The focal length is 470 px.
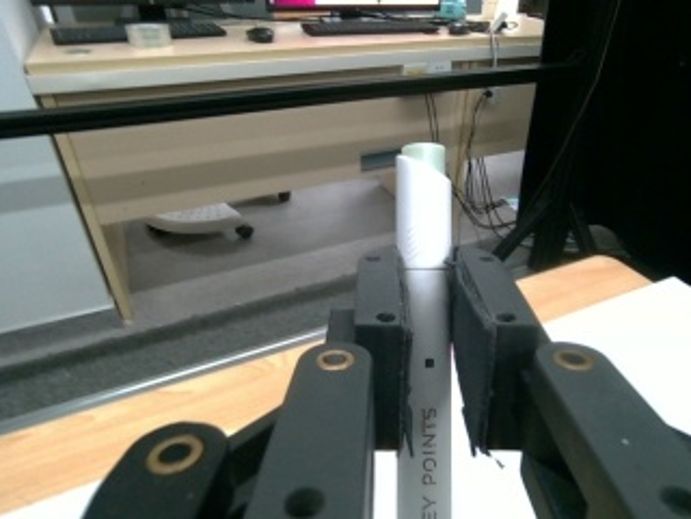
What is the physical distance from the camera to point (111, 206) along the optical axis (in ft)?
4.259

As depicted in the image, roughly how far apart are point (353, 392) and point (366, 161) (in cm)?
149.8

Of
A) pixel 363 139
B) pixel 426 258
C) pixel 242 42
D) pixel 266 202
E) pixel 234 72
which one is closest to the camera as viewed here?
pixel 426 258

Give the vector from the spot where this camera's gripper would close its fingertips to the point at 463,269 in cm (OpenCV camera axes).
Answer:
(0.7, -0.6, -1.6)

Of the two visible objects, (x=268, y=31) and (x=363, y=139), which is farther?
(x=363, y=139)

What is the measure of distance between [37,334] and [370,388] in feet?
5.267

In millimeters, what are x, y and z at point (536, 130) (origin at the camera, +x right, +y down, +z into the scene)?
(582, -391, 1386)

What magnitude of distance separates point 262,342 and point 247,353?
0.055 m

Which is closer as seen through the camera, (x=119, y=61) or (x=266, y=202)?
(x=119, y=61)

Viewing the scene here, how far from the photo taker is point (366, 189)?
86.81 inches

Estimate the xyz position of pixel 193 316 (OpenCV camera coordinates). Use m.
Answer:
(-0.468, 0.177, 1.487)

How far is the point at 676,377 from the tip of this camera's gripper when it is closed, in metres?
0.462

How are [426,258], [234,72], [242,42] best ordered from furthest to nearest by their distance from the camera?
[242,42] → [234,72] → [426,258]

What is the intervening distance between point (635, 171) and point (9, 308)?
1840 mm

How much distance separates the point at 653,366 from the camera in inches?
17.67

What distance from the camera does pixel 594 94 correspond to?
1.269 m

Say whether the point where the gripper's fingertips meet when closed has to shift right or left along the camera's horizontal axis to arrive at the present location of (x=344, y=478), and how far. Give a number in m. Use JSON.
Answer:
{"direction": "left", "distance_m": 0.018}

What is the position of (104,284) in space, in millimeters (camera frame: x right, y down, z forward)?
(-683, 71, 1382)

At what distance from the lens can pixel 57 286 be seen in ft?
4.366

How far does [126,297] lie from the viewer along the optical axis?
1.447 m

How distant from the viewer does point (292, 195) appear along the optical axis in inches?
85.03

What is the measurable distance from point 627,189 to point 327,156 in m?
0.957

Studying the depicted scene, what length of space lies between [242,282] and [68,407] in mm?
613

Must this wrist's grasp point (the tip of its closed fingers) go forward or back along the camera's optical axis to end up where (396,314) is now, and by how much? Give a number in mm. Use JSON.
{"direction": "back", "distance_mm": 34}

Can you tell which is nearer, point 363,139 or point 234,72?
point 234,72

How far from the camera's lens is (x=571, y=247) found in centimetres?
161.6

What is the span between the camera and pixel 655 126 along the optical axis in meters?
1.286
